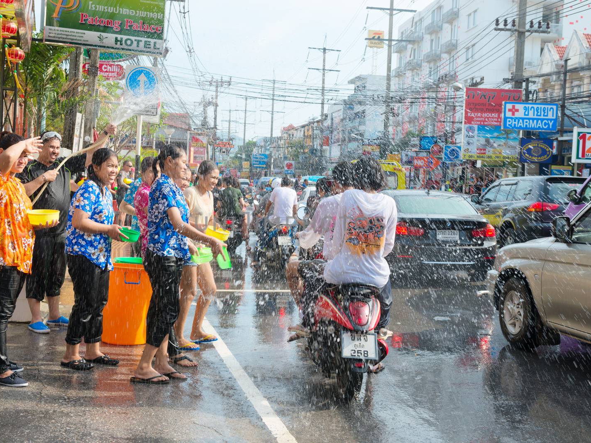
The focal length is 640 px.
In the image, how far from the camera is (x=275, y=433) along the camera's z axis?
4.10m

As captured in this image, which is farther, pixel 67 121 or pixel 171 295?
pixel 67 121

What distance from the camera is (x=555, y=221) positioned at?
5.89 meters

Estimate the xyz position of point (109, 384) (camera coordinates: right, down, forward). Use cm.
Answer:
(-146, 128, 497)

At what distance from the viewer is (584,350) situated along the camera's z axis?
21.1 ft

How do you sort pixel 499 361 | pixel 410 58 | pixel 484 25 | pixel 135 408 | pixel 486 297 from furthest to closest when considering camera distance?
1. pixel 410 58
2. pixel 484 25
3. pixel 486 297
4. pixel 499 361
5. pixel 135 408

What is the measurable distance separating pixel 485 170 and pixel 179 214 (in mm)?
33274

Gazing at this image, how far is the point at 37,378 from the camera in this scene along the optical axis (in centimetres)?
506

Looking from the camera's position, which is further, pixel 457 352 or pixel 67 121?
pixel 67 121

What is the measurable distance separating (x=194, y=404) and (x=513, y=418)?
7.41 ft

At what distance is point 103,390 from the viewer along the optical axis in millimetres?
4813

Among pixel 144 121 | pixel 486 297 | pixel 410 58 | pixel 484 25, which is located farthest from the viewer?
pixel 410 58

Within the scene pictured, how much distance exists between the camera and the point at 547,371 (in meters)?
5.68

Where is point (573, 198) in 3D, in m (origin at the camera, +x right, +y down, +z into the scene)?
(4.64, -0.38, 10.70)

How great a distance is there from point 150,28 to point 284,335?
28.3 ft

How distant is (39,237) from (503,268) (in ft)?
15.8

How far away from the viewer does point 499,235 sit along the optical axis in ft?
48.9

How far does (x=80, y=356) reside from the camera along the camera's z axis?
5.56 m

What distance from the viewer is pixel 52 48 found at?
622 inches

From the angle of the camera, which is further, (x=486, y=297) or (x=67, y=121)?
(x=67, y=121)

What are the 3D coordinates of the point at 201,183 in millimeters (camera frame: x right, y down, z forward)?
(-941, -386, 6397)

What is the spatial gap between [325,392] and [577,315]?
2.30m

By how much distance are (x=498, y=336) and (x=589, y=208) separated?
1.91 meters
